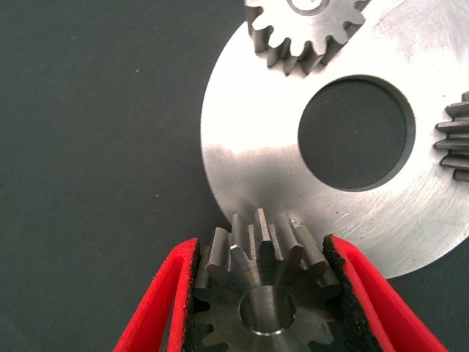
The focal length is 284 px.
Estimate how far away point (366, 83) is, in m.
0.125
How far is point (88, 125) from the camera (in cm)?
13.4
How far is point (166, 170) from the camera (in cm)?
13.4
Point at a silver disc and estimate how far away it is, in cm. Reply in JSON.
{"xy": [249, 169], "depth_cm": 12.7}
